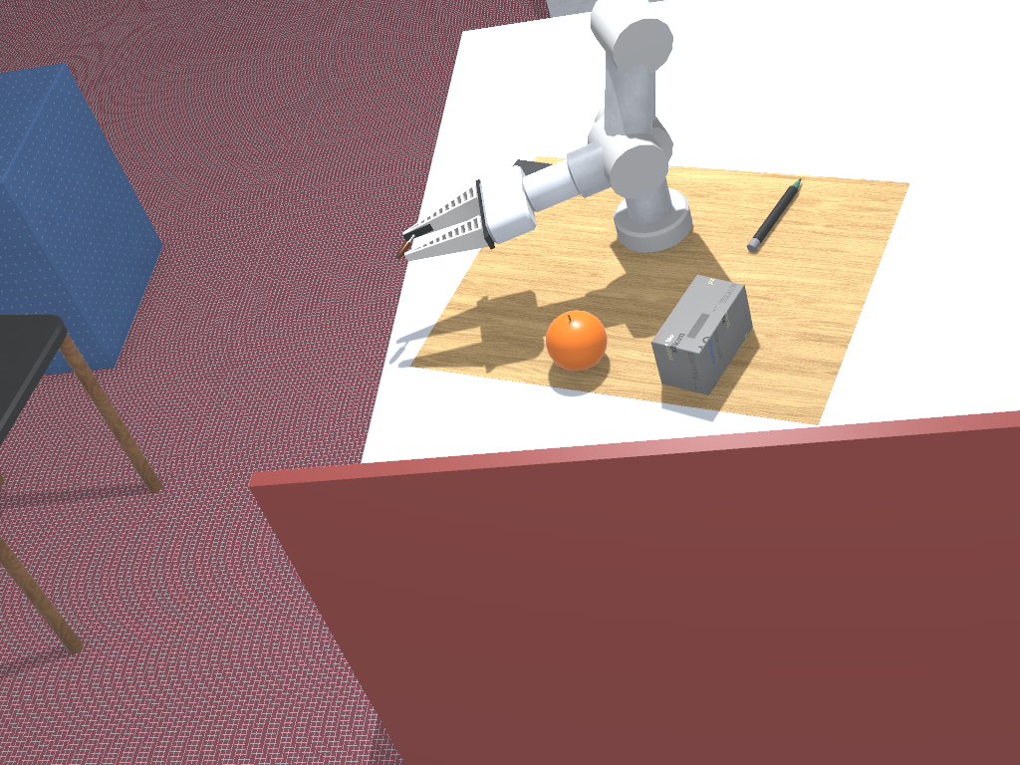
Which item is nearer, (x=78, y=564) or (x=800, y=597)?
(x=800, y=597)

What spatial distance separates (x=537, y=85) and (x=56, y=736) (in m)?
1.40

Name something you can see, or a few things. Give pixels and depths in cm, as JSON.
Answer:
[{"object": "marker", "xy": [773, 216], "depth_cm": 203.8}]

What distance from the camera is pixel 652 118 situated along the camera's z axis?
1953 mm

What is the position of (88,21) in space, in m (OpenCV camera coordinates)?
(-1.236, -1.058, 4.547)

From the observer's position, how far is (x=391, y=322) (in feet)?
10.72

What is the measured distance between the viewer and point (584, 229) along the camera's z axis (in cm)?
213.6

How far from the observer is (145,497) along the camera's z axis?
121.33 inches

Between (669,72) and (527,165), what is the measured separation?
1.000 feet

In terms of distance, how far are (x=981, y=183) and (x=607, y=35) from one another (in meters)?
0.54

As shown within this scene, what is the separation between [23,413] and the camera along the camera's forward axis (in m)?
3.36

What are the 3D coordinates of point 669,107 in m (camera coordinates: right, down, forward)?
(0.235, -0.405, 2.284)

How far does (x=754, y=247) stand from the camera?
201.0 cm

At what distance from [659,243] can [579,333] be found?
227 mm

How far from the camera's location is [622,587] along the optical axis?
1.69 m

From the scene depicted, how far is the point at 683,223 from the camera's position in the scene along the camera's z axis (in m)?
2.05

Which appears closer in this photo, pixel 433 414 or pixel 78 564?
pixel 433 414

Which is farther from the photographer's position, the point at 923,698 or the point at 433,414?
the point at 433,414
